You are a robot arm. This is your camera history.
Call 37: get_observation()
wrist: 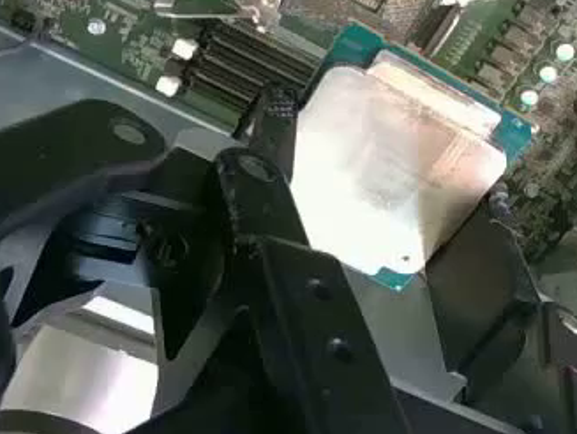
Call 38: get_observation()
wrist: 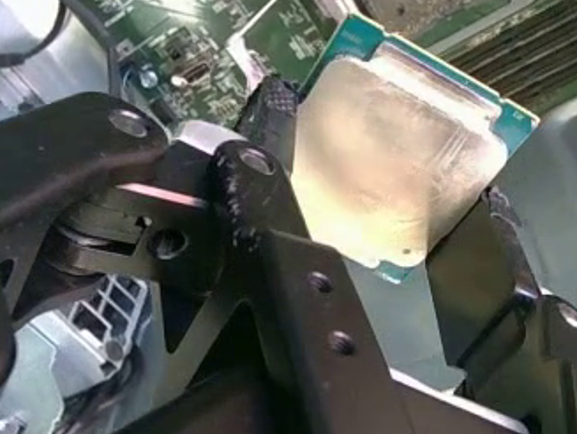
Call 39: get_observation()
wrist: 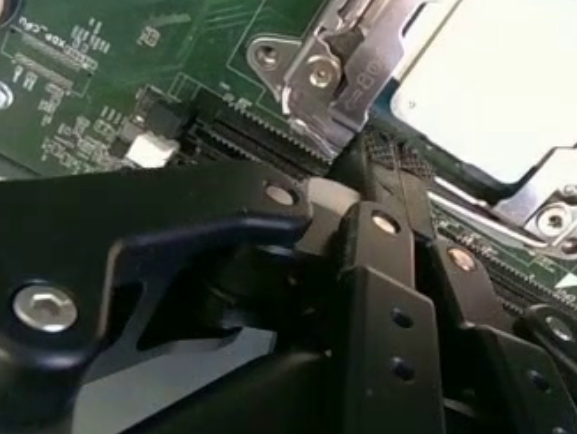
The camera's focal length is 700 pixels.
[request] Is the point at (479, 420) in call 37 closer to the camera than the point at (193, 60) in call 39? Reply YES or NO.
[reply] YES
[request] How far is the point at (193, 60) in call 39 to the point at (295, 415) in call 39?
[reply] approximately 110 millimeters
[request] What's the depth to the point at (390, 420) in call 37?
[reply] approximately 72 millimeters
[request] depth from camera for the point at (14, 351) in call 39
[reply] approximately 66 millimeters
